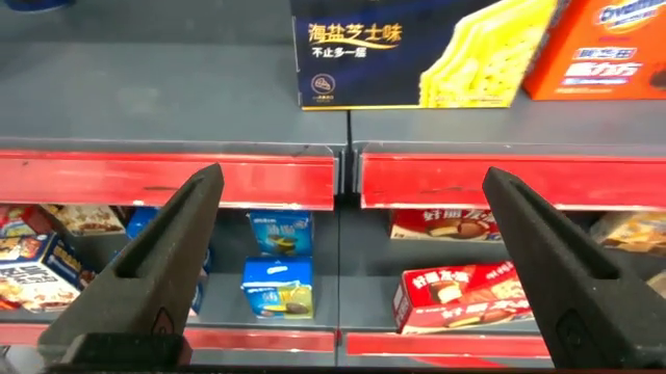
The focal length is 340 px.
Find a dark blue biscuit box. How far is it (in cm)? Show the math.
Position in the image: (276, 286)
Opposite edges: (241, 287), (311, 287)
Size in pixels = 311 - 241 = 70 px
True size ≈ 9.7 cm
Depth = focal length × true size / size in pixels = 340 × 9.7 / 70 = 47.1 cm
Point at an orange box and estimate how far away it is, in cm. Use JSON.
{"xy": [602, 57], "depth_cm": 24.1}
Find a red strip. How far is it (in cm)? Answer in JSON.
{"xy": [435, 180], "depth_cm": 24.3}
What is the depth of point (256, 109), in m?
0.27
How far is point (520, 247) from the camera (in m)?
0.10
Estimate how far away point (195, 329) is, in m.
0.56
